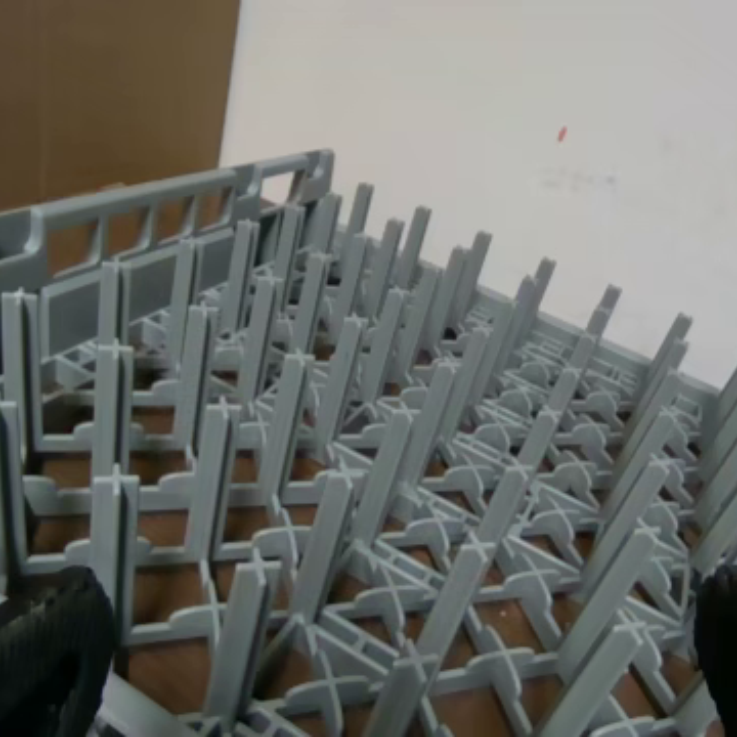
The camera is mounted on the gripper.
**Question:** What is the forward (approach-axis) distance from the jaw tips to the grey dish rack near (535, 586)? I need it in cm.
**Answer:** Roughly 16.4 cm ahead of the tips.

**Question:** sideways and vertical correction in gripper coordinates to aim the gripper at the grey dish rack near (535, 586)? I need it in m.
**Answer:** Shift 0.065 m to the right and 0.156 m down.

